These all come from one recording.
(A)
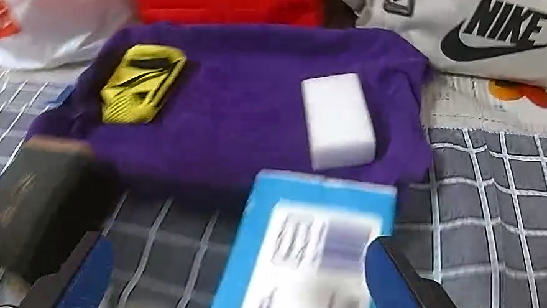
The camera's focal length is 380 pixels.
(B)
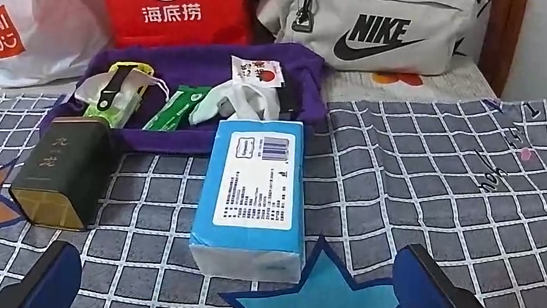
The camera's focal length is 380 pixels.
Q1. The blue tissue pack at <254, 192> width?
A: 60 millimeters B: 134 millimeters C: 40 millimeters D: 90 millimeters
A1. D

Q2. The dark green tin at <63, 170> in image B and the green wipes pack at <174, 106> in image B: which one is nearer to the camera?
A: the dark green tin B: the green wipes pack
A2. A

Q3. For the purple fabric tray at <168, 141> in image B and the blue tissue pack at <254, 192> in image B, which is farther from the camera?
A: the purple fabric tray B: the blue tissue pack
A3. A

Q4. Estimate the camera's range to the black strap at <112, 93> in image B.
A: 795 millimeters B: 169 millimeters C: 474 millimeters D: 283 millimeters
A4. C

